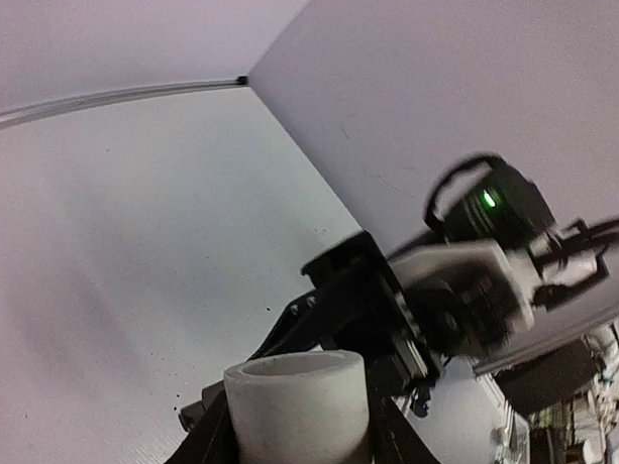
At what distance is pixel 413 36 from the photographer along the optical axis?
63.5 centimetres

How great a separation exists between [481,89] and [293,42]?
458mm

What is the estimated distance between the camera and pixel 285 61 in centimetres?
79.3

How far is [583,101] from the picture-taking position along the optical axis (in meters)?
0.514

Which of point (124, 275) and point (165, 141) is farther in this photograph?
point (165, 141)

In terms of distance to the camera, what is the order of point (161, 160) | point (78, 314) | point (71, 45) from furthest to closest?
1. point (161, 160)
2. point (71, 45)
3. point (78, 314)

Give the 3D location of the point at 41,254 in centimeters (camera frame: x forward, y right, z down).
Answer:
(33.9, -33.4, 2.9)

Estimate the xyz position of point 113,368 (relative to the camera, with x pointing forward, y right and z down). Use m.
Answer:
(0.337, -0.229, 0.161)

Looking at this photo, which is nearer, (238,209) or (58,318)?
(58,318)

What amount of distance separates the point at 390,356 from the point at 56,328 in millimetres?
368

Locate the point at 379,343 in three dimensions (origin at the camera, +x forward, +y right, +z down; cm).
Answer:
(17.7, 3.8, 6.0)

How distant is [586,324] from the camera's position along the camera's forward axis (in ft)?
2.176

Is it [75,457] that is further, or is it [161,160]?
[161,160]

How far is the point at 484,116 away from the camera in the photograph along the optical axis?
63.5 centimetres

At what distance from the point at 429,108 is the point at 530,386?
1.406 metres

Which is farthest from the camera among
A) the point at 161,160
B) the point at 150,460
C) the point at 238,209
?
the point at 238,209

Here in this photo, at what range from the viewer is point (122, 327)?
1.221 feet

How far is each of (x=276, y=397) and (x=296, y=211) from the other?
2.139 ft

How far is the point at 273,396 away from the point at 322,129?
2.660ft

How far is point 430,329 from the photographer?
185mm

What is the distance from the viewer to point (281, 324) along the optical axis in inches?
7.89

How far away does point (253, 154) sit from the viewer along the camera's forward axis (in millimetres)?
721

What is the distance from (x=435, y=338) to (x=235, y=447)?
0.140 metres
